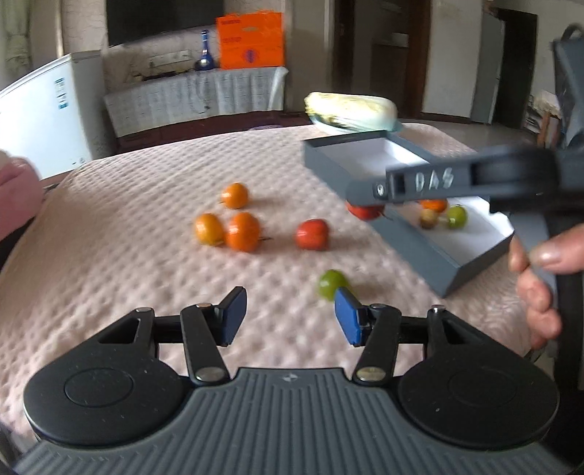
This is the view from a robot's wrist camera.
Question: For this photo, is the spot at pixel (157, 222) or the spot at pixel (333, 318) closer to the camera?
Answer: the spot at pixel (333, 318)

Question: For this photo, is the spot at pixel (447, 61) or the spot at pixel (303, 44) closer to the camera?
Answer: the spot at pixel (303, 44)

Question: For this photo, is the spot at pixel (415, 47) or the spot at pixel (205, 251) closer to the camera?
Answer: the spot at pixel (205, 251)

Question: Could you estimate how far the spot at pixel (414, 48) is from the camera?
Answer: 6.9 feet

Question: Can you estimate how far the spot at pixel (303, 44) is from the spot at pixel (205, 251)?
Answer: 7.0 feet

